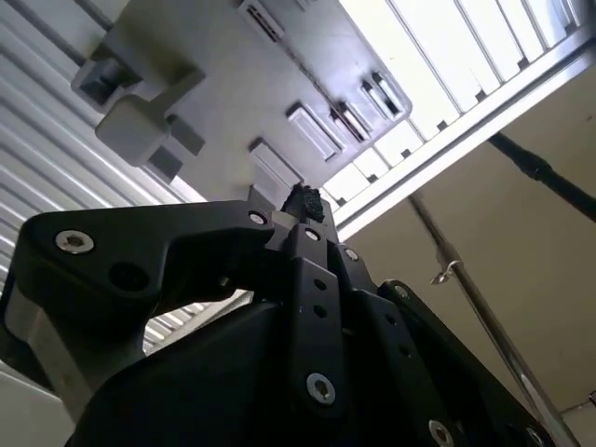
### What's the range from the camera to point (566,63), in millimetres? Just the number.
316

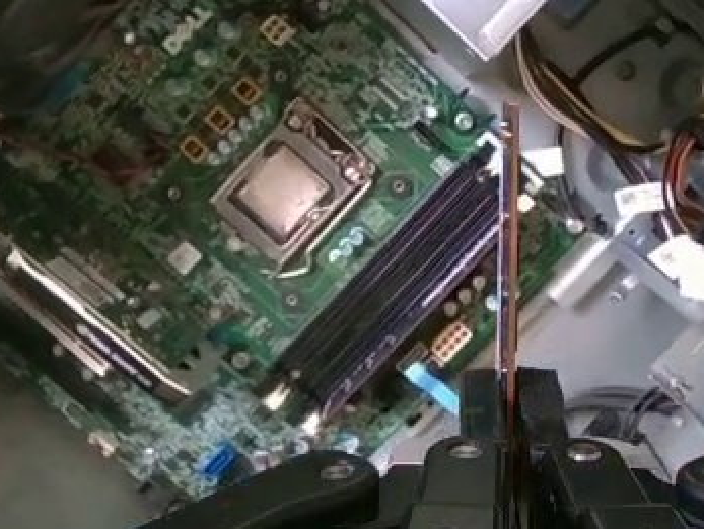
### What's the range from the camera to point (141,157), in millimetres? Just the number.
386

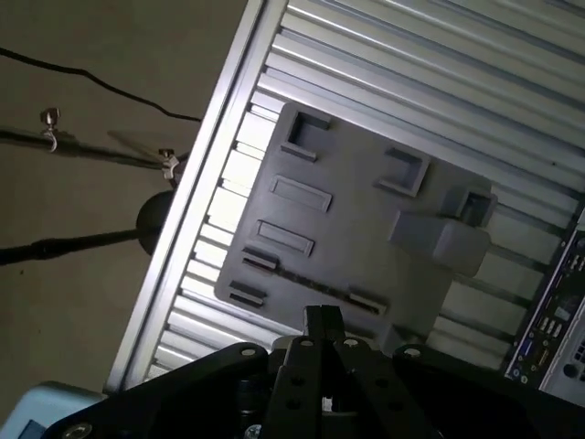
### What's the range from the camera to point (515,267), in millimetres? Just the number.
359

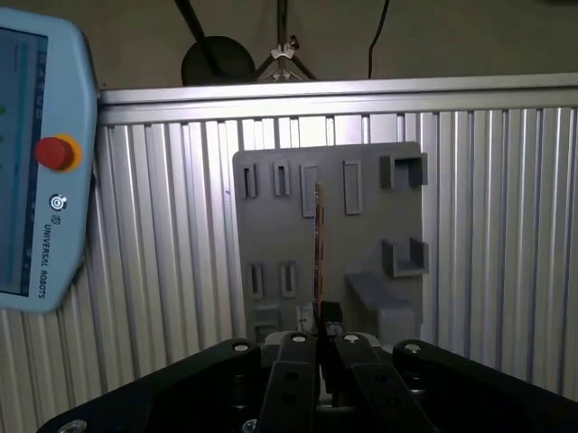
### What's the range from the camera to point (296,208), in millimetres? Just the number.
393

